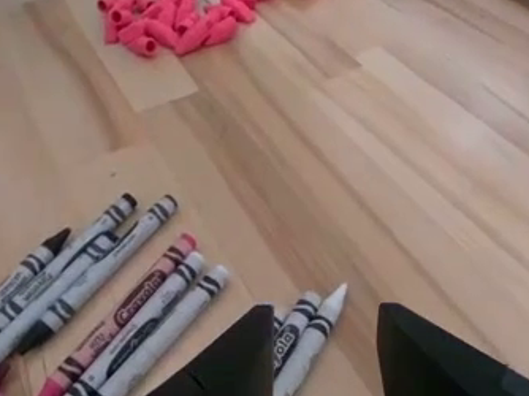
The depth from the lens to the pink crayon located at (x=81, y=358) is 0.191 metres.
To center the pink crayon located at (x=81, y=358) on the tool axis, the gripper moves 0.086 metres left and 0.055 metres down.
